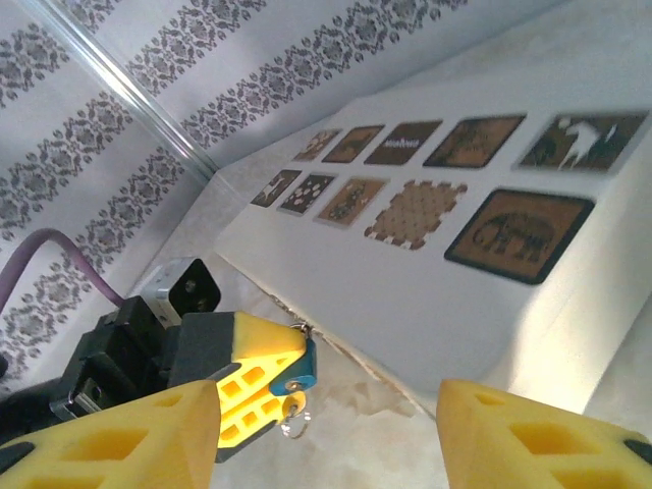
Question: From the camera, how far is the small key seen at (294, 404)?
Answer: Around 213 mm.

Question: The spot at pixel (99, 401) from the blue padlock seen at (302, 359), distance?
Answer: Around 93 mm.

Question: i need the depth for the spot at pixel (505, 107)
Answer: Around 198 mm.

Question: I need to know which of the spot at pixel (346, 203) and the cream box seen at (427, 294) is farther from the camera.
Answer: The spot at pixel (346, 203).

